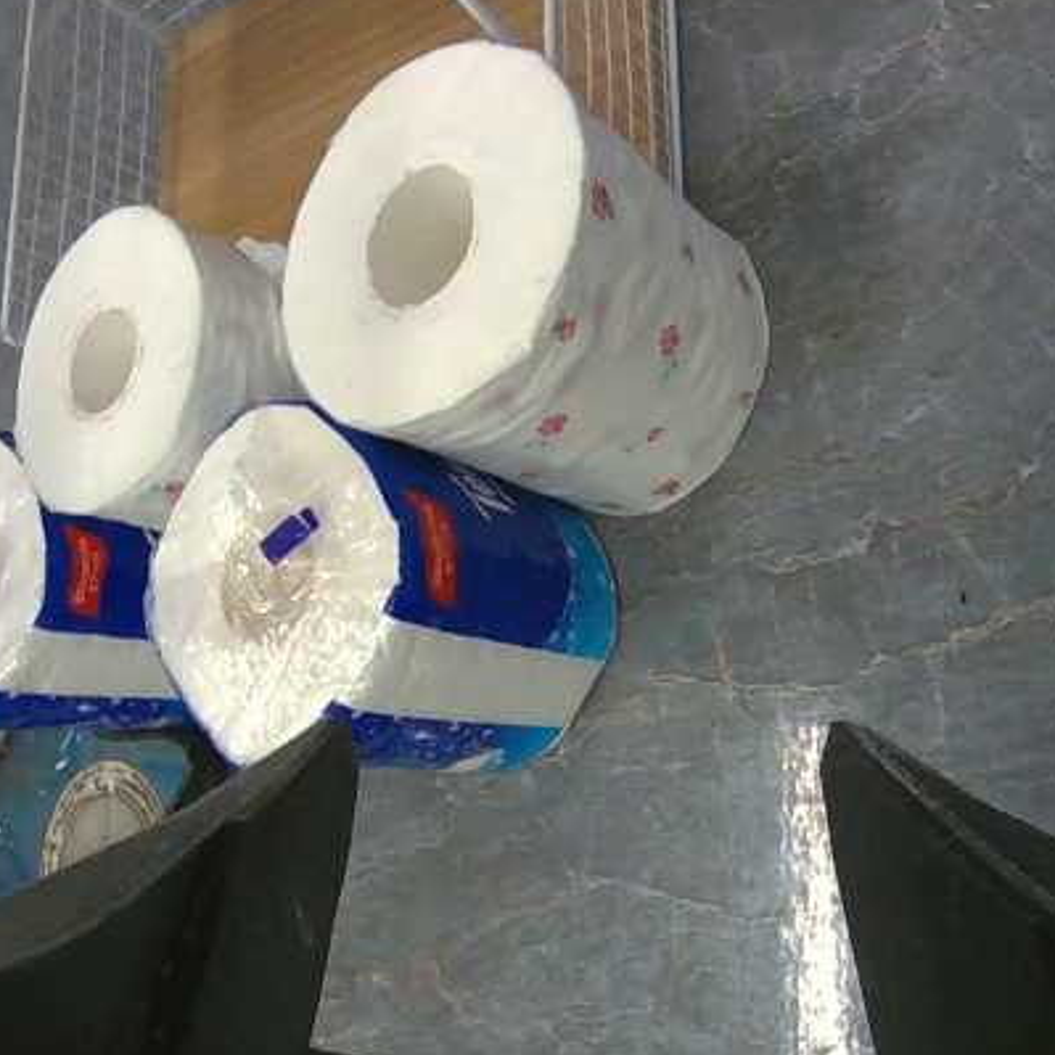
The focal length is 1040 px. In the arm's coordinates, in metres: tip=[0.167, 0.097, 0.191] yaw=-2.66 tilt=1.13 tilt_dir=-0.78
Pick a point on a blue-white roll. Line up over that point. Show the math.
Blue-white roll: at (19, 601)
Where the gripper would land: (935, 761)
Offset right in the picture ≈ -0.286 m
Offset up in the picture ≈ 0.060 m
Picture right, in the arm's axes = (cos(yaw), sin(yaw)) = (cos(-2.66), sin(-2.66)) = (-0.886, -0.463)
Picture up, in the arm's axes = (-sin(yaw), cos(yaw)) = (0.463, -0.886)
Move = offset right × picture right + offset up × picture up = -0.286 × (-0.886, -0.463) + 0.060 × (0.463, -0.886) = (0.281, 0.079) m
Target = tip + move = (0.167, 0.097) + (0.281, 0.079) = (0.448, 0.176) m
Distance to move = √(0.281² + 0.079²) = 0.292 m
Lined up before the move (within 0.02 m)? 0.292 ≥ 0.02, so no
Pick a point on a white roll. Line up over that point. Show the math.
White roll: at (508, 302)
Where the gripper would land: (935, 761)
Offset right in the picture ≈ -0.066 m
Offset up in the picture ≈ 0.113 m
Picture right, in the arm's axes = (cos(yaw), sin(yaw)) = (cos(-2.66), sin(-2.66)) = (-0.886, -0.463)
Picture up, in the arm's axes = (-sin(yaw), cos(yaw)) = (0.463, -0.886)
Move = offset right × picture right + offset up × picture up = -0.066 × (-0.886, -0.463) + 0.113 × (0.463, -0.886) = (0.111, -0.070) m
Target = tip + move = (0.167, 0.097) + (0.111, -0.070) = (0.278, 0.027) m
Distance to move = √(0.111² + (-0.070)²) = 0.131 m
Lined up before the move (within 0.02 m)? 0.131 ≥ 0.02, so no
